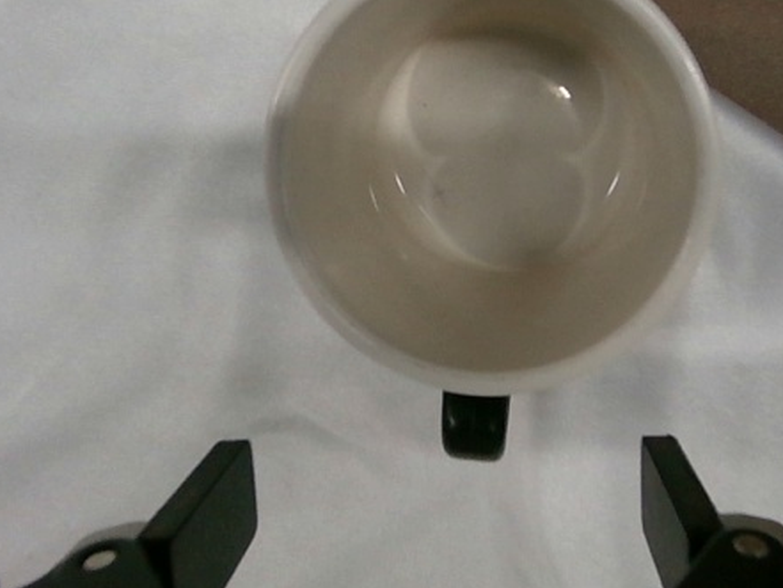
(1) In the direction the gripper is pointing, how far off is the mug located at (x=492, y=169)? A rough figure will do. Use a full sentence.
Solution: Along the gripper's pointing direction, the mug located at (x=492, y=169) lies ahead of the fingertips by 7 cm.
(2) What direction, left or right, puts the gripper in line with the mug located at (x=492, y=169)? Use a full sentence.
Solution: Relative to the gripper, the mug located at (x=492, y=169) is on the right.
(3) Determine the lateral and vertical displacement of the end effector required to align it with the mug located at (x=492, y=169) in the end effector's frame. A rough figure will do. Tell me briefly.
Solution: Move the gripper 1 cm right and 6 cm up.
